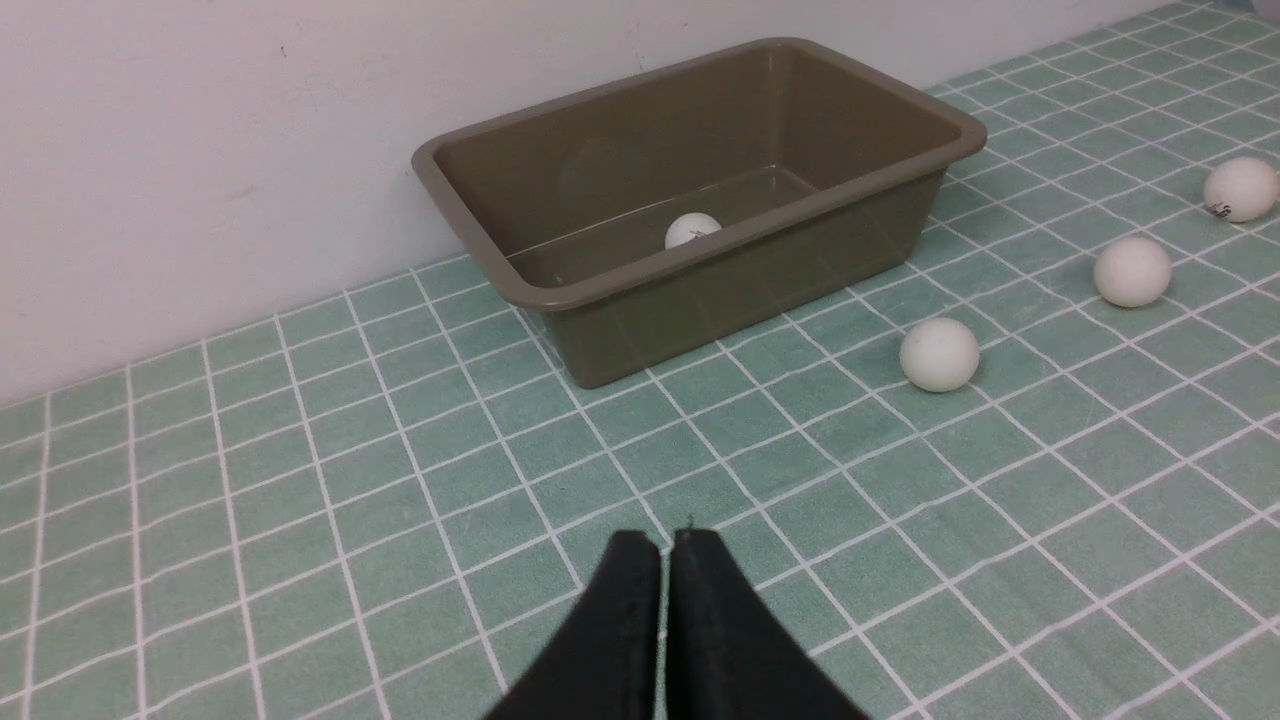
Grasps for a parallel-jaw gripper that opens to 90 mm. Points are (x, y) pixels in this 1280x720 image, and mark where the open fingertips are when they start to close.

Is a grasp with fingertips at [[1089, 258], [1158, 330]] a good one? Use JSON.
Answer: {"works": true}

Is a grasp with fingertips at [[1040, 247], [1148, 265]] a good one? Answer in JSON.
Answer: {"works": false, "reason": "misses"}

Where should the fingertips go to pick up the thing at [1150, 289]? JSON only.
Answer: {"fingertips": [[1071, 280], [1186, 302]]}

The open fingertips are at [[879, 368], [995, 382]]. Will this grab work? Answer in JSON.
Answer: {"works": true}

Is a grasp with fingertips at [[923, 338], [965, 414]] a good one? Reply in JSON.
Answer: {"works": true}

